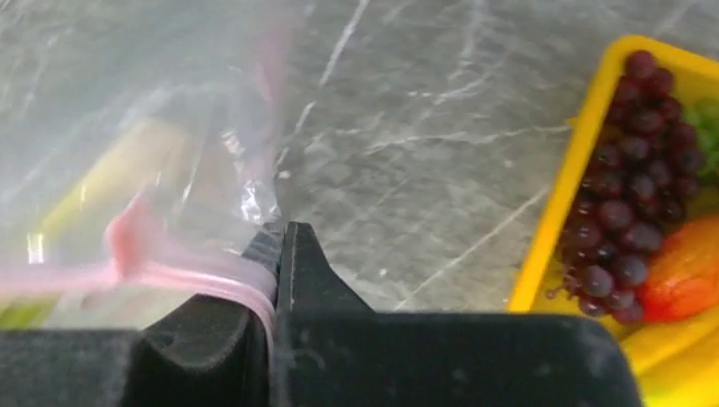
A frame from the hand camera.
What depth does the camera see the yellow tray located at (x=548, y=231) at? Roughly 40.7 centimeters from the viewpoint.
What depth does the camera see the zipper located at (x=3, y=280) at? Roughly 47.9 centimeters from the viewpoint.
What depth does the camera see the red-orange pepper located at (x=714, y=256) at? Roughly 40.0 centimeters from the viewpoint.
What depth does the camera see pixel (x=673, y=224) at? Roughly 42.6 centimeters from the viewpoint.
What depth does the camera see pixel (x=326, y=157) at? Roughly 46.7 centimeters from the viewpoint.
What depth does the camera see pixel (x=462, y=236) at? Roughly 46.9 centimeters from the viewpoint.
